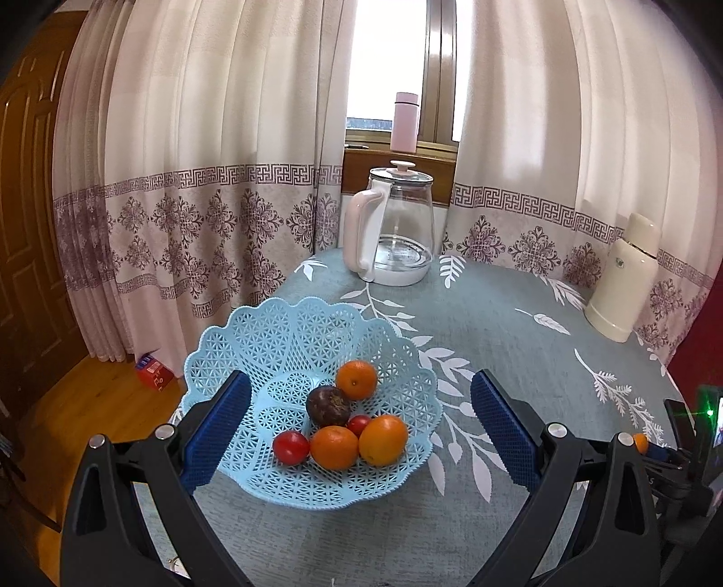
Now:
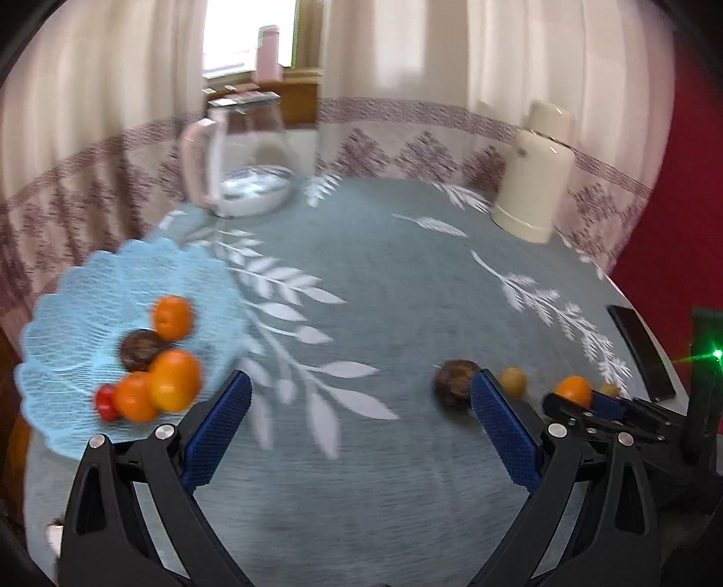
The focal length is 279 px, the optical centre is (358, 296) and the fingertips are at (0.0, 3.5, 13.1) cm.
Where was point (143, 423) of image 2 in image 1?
[332, 472]
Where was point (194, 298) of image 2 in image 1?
[373, 363]
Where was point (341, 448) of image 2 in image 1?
[492, 495]
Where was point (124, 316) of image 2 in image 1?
[289, 363]
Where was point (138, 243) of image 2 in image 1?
[314, 299]
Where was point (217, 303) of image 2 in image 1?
[399, 373]
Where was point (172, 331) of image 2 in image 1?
[361, 392]
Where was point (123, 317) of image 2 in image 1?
[288, 364]
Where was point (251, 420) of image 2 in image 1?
[431, 472]
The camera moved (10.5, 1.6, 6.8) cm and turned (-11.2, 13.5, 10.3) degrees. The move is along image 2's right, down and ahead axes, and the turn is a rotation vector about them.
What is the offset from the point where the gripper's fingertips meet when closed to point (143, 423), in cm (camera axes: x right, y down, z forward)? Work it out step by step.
Match in image 1: (332, 472)
Lens distortion: too large to triangulate
Depth by eye ~ 13.4 cm
Right of the camera ~ -14.9 cm
Down from the camera ~ 8.8 cm
From the fingertips = (right, down, depth) - fingertips = (-14.9, 8.8, 13.4) - (0.0, 3.5, 13.1) = (-14.9, 5.3, 0.3) cm
Between the fingers? no
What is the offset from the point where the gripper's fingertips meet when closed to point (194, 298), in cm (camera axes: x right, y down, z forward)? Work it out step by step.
Match in image 1: (373, 363)
Lens distortion: too large to triangulate
Depth by eye ~ 22.3 cm
Right of the camera ~ -15.0 cm
Down from the camera ~ 0.2 cm
From the fingertips = (right, down, depth) - fingertips = (-15.0, 0.2, 22.3) - (0.0, 3.5, 13.1) = (-15.0, -3.3, 9.2) cm
Between the fingers? no
